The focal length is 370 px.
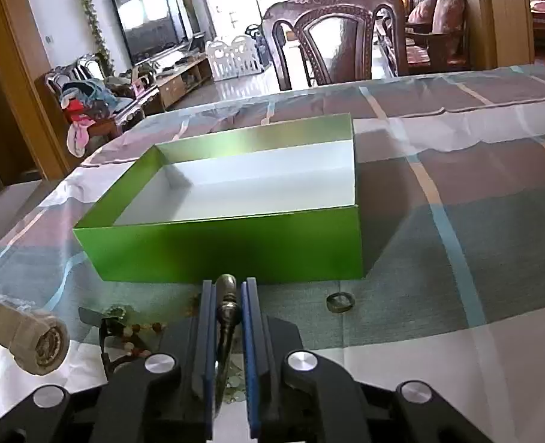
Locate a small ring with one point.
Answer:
(339, 302)

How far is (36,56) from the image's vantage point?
8.565 ft

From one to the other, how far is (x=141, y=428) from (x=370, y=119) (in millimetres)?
572

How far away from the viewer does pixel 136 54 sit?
4066mm

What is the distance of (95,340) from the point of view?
11.81 inches

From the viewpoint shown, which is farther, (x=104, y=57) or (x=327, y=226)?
(x=104, y=57)

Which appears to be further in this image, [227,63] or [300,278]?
[227,63]

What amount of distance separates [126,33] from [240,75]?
1.675 meters

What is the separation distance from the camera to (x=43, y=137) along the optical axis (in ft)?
9.464

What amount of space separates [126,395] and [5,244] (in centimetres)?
60.4

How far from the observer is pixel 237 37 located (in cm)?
464.9

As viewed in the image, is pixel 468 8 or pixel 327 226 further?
pixel 468 8

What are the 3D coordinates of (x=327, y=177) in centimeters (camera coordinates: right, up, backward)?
(6.7, 5.3, -44.7)

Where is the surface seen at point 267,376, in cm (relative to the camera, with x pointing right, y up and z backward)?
(-0.1, -3.5, -7.9)

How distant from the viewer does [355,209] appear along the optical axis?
0.866 feet

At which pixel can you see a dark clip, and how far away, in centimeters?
(92, 317), 32.4 centimeters

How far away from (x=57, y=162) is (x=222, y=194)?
10.728ft

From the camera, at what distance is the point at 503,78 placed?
2.061ft

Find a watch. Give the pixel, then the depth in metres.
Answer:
(38, 341), 0.161 metres

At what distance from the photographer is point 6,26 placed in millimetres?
2249
